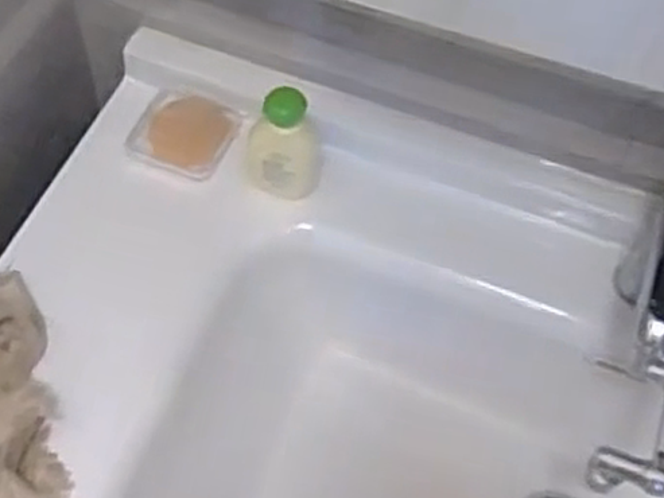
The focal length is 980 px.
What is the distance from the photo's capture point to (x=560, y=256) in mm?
858

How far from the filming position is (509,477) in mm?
891

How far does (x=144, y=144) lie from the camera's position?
88.4cm

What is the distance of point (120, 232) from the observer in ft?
2.788

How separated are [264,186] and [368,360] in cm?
18.1

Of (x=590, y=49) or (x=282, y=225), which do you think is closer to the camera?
(x=590, y=49)

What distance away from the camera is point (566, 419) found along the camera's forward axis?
2.933 feet

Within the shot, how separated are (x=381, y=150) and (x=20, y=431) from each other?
373mm

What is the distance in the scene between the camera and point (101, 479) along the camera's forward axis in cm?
74.8

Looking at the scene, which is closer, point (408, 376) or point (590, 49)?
point (590, 49)

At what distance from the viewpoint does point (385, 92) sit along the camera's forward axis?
84.3 centimetres

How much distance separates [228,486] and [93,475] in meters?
0.121

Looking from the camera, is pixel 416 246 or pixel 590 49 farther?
pixel 416 246

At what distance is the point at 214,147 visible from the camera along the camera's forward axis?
884 millimetres

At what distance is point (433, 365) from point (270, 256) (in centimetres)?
17.7

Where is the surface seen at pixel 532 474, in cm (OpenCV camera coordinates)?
(17.4, 19.4, 89.3)

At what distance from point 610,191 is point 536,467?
0.253 m

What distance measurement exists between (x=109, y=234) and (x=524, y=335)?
0.374m

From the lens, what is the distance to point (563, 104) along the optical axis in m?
0.805

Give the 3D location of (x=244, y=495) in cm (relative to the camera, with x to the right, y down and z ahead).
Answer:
(-7.3, 20.1, 83.0)

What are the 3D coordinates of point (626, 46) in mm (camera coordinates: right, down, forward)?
(159, -110, 531)
